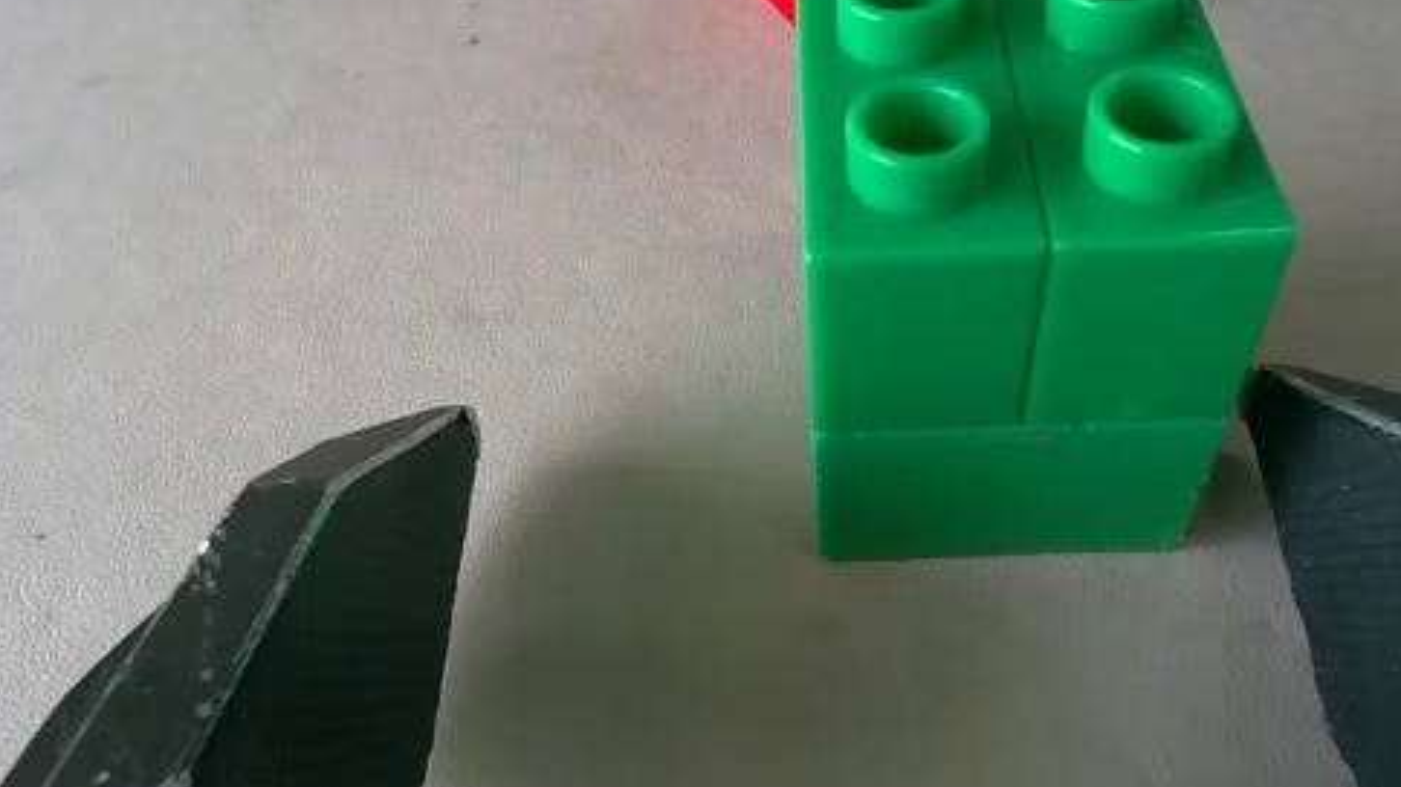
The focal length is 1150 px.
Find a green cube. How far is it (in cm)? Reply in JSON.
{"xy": [921, 209], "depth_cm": 7.7}
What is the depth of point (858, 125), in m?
0.078
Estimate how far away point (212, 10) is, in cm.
16.2
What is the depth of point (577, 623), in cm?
9.8
